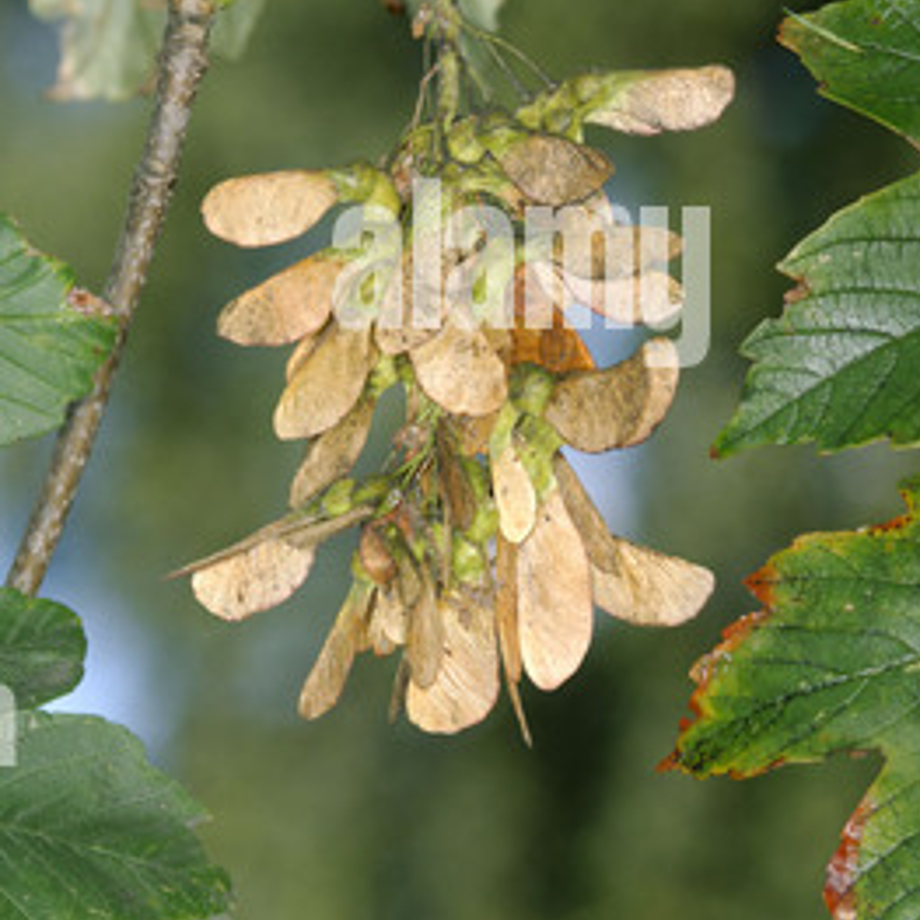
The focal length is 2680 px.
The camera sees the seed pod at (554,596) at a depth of 44.6 centimeters.
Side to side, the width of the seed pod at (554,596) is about 1.2 centimeters.
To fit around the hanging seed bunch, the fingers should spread 7.4 centimeters.
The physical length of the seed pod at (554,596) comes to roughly 3.4 centimeters.
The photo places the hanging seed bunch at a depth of 43.1 centimeters.
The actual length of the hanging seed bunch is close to 10.4 centimeters.
